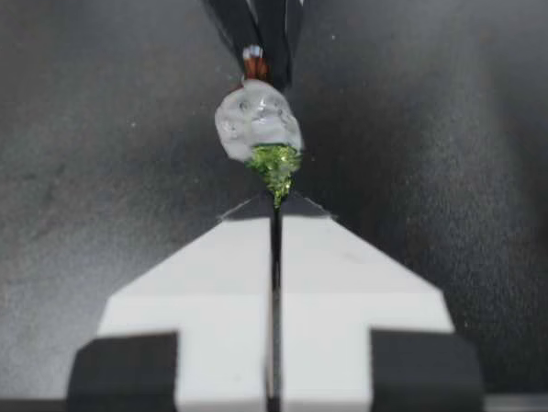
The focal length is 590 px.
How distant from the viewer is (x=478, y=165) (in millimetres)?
371

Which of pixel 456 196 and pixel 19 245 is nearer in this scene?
pixel 456 196

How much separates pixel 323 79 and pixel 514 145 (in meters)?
0.138

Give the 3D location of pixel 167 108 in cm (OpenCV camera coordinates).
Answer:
(-8.0, -7.3, 44.0)

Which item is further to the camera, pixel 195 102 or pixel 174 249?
pixel 195 102

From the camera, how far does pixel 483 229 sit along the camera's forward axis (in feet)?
1.158

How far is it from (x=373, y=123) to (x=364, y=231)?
80mm

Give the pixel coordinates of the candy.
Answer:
(257,119)

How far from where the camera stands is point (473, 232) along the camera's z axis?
0.353 metres

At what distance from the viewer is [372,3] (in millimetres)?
447

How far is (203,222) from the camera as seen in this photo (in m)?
0.391

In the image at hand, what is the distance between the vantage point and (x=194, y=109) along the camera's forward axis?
43.4 centimetres

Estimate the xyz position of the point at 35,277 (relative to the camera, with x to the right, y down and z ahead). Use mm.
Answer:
(-163, 49, 398)

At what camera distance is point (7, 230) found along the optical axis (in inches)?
16.52

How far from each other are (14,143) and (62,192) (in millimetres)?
69

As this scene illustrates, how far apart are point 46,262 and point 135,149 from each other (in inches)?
3.99

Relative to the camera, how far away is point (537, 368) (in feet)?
1.028
